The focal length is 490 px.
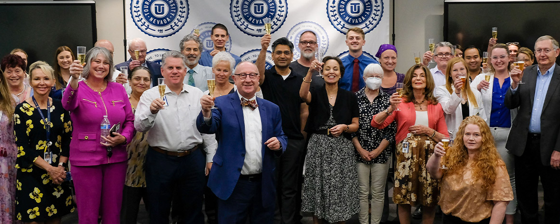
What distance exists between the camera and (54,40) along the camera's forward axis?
7016 millimetres

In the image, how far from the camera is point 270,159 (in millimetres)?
3306

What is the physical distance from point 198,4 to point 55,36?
6.60 ft

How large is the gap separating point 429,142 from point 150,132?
7.02 feet

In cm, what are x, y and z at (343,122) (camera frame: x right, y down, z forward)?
(52, 8, 396)

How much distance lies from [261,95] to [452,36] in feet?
12.9

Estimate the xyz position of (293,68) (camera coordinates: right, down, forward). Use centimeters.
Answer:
(14, -42, 474)

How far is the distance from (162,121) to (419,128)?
1965 millimetres

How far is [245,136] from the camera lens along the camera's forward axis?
3.19 m

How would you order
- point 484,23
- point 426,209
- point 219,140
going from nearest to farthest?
1. point 219,140
2. point 426,209
3. point 484,23

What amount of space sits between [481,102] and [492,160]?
35.4 inches

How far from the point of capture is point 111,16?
717 centimetres

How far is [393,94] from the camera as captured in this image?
3.62 metres

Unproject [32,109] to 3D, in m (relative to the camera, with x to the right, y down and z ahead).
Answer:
(-1.63, -0.01, 3.36)

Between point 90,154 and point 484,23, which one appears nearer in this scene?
point 90,154

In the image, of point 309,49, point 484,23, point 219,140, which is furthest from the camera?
point 484,23

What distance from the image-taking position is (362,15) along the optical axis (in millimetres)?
6829

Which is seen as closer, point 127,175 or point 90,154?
point 90,154

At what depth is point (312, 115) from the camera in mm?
4065

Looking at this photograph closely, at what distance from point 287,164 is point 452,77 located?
1.62 meters

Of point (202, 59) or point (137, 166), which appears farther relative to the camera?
point (202, 59)

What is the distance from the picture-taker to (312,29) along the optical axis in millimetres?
6864

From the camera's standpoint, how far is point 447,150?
358 centimetres
